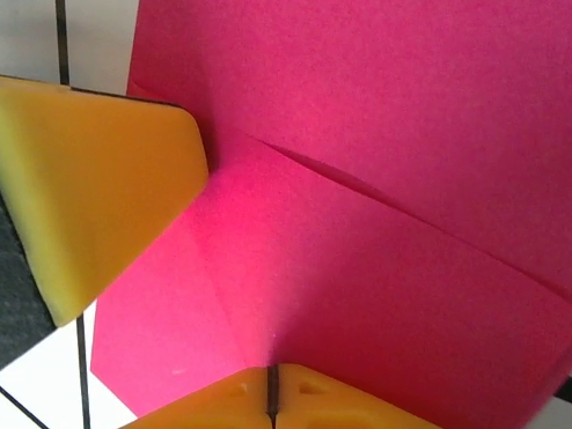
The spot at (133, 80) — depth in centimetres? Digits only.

9.7

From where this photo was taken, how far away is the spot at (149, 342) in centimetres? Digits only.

11.7

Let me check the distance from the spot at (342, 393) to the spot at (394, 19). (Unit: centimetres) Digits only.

5.9

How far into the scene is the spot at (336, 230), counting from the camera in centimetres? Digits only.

8.0

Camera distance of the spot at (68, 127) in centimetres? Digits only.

6.2

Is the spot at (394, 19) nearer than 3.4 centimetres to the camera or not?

No.

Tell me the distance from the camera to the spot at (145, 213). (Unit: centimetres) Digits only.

7.4

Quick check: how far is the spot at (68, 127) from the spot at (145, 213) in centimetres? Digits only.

1.8

